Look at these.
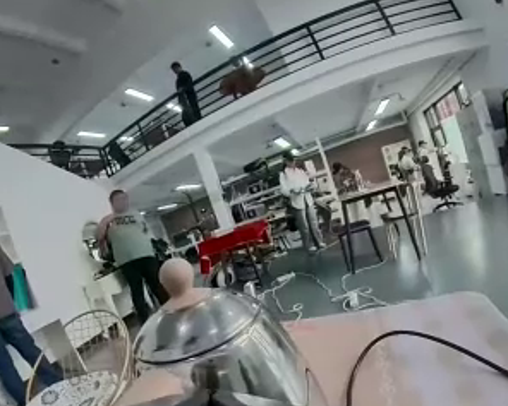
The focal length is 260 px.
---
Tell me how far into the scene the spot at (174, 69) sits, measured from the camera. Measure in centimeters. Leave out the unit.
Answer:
497
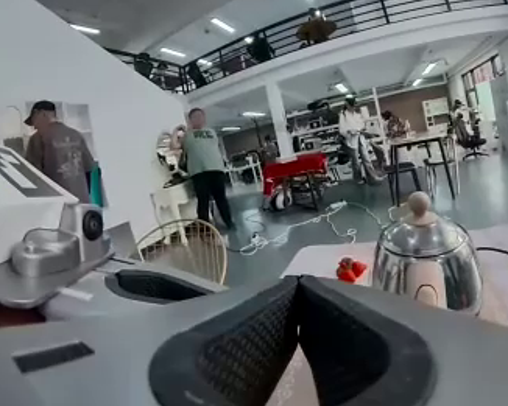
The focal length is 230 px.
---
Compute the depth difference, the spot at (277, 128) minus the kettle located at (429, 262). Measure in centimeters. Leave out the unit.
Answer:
439
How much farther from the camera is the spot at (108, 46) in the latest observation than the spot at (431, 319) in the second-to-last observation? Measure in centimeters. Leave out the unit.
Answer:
444
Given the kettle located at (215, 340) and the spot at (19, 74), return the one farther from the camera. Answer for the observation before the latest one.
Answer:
spot at (19, 74)
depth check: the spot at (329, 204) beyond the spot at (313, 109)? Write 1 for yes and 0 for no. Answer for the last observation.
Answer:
0
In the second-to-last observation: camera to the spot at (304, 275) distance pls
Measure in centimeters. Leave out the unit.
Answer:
296
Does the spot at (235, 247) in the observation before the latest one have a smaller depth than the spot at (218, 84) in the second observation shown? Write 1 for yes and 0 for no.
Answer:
1
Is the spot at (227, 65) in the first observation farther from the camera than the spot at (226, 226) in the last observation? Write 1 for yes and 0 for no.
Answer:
1
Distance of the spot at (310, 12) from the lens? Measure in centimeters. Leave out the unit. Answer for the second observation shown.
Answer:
366
